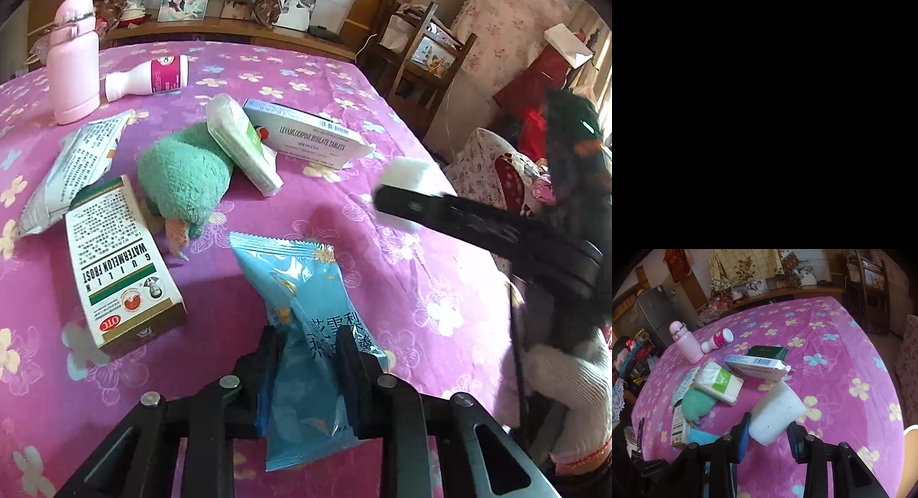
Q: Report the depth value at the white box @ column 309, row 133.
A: 0.21 m
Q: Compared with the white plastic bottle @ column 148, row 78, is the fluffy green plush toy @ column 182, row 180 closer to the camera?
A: yes
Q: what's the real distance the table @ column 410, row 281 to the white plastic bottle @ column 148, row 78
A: 0.36 m
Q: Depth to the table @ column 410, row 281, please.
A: 0.20 m
